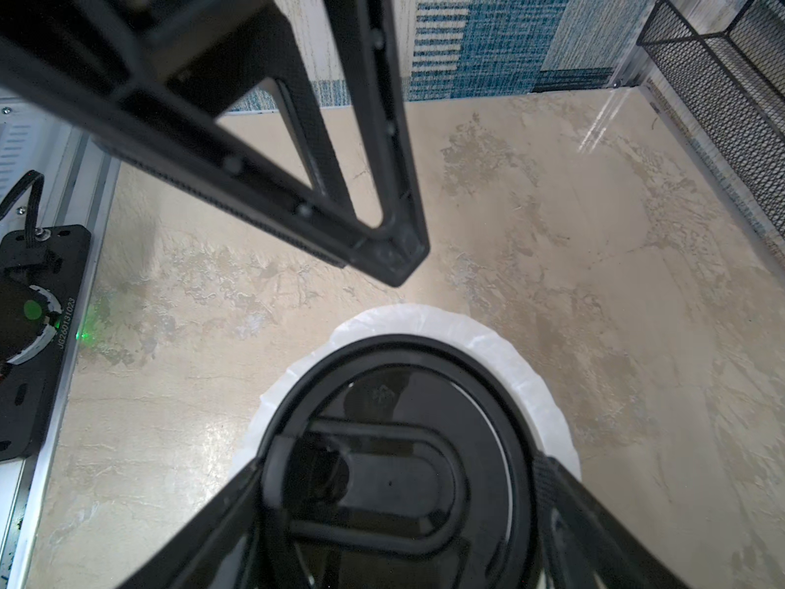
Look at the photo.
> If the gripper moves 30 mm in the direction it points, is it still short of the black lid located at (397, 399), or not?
No.
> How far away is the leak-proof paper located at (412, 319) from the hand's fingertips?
2.2 in.
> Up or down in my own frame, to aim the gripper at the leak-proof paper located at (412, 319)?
Up.
